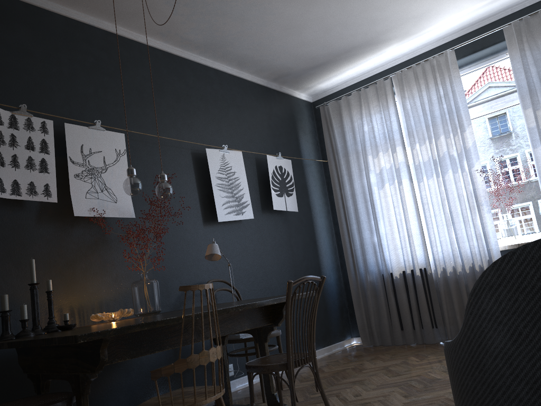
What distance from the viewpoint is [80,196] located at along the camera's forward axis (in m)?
3.10

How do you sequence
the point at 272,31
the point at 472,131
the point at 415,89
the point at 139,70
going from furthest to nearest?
1. the point at 415,89
2. the point at 472,131
3. the point at 272,31
4. the point at 139,70

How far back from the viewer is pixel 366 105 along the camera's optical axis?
512cm

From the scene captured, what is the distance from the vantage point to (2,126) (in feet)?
9.27

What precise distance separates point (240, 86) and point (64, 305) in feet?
9.23

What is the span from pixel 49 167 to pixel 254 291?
6.88 ft

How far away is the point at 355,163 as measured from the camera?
519cm

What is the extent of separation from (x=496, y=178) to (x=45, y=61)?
381cm

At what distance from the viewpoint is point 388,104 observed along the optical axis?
16.4ft

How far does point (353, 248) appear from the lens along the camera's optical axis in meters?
5.23

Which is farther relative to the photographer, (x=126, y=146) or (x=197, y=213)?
(x=197, y=213)

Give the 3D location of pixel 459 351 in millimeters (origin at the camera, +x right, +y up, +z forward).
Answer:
(473, -351, 1170)

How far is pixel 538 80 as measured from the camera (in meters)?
4.07

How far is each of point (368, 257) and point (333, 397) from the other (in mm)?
2188

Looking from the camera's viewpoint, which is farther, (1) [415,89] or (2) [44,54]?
(1) [415,89]

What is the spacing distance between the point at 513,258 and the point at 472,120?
13.9 feet

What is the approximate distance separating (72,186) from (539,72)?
3.87 metres

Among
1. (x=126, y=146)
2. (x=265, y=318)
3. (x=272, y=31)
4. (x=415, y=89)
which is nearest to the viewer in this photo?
(x=265, y=318)

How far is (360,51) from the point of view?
15.7 ft

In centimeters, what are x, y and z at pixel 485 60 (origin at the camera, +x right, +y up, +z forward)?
(216, 151, 471)

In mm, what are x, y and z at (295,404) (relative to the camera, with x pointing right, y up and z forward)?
(125, -964, 2326)

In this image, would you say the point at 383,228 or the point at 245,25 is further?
the point at 383,228

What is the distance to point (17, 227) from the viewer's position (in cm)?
285
